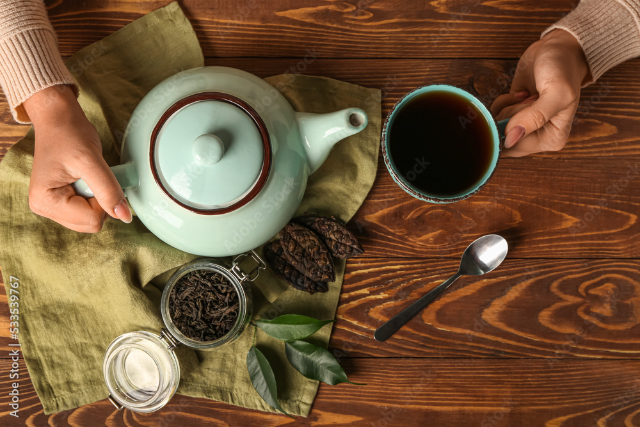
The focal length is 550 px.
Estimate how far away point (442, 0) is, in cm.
51.4
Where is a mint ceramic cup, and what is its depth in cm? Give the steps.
Position in the image: (441, 143)
Endpoints: (385, 120), (496, 165)
Span in the image = √((496 - 385)² + (165 - 120)²) = 120 px
Real span ≈ 9.8 cm
Depth = focal length × real span / span in the image = 550 × 9.8 / 120 = 44.9 cm
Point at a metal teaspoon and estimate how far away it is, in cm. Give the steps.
Position in the image: (469, 266)
Endpoints: (376, 338), (504, 239)
Span in the image = √((504 - 376)² + (338 - 239)²) = 162 px
Real span ≈ 15.2 cm
Depth = focal length × real span / span in the image = 550 × 15.2 / 162 = 51.6 cm
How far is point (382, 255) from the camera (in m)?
0.522
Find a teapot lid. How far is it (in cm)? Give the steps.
Position in the image: (210, 152)
Endpoints: (180, 100), (240, 206)
Span in the image = √((240 - 180)² + (206 - 100)²) = 122 px
Real span ≈ 8.4 cm
Depth = focal length × real span / span in the image = 550 × 8.4 / 122 = 37.9 cm
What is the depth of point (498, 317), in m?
0.527
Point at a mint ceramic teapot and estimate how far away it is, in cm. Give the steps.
Position in the image: (221, 159)
Endpoints: (77, 192), (367, 120)
Span in the image = √((367 - 77)² + (192 - 120)²) = 299 px
Real span ≈ 21.6 cm
Depth = focal length × real span / span in the image = 550 × 21.6 / 299 = 39.7 cm
